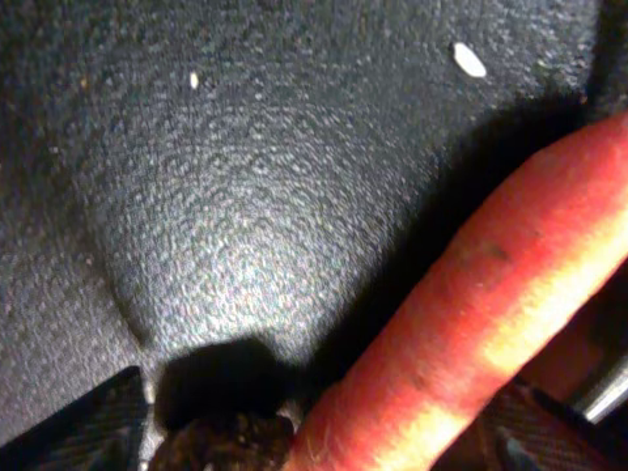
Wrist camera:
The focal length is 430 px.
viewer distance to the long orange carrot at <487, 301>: 3 inches
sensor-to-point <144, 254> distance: 3 inches
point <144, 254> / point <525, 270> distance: 3 inches
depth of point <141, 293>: 3 inches
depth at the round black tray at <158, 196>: 3 inches
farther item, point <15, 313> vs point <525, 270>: point <15, 313>
